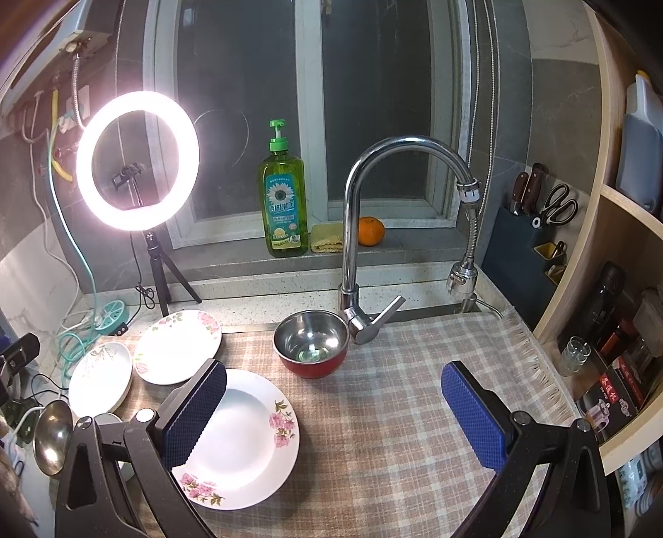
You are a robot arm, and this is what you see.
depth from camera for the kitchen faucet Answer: Estimated at 35.5cm.
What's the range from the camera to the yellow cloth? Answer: I'd estimate 54.7cm.
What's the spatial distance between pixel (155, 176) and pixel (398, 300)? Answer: Approximately 61.1cm.
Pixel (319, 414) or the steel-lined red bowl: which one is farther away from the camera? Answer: The steel-lined red bowl is the more distant one.
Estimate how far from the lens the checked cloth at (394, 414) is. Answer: Somewhere near 31.4cm.
